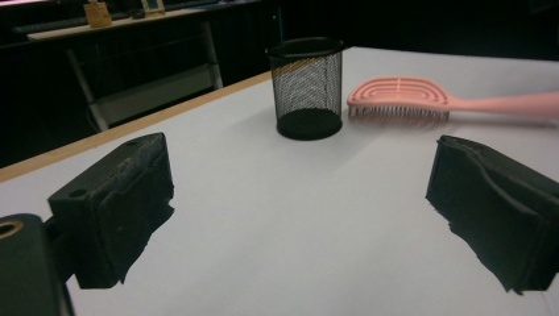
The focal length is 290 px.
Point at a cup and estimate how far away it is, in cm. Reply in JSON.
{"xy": [306, 90], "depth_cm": 30.3}
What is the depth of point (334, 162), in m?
0.292
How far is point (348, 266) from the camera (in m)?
0.186
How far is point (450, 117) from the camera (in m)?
0.350
